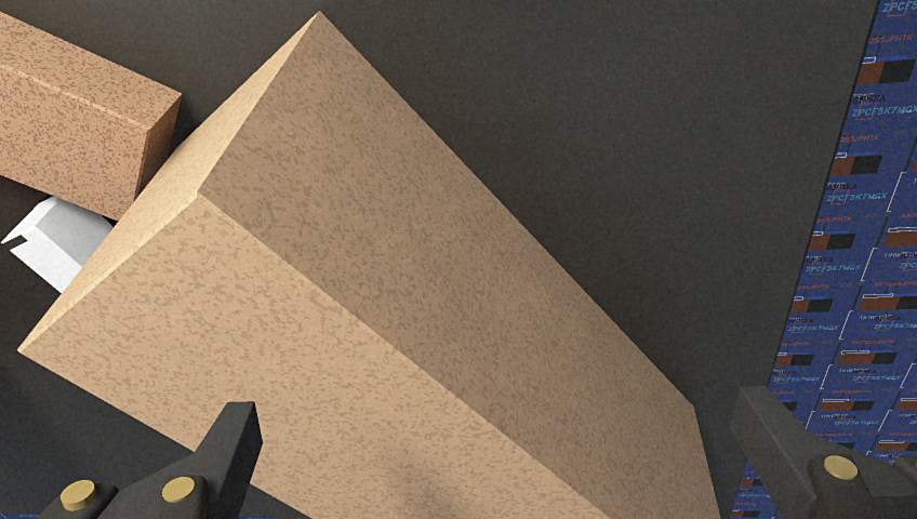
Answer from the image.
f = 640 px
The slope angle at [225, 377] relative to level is 0 deg.
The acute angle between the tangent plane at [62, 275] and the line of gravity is 90 deg.
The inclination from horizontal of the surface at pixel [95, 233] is 90 deg.
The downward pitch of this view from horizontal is 49 deg.
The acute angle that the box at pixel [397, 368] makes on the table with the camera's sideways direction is 50 deg.
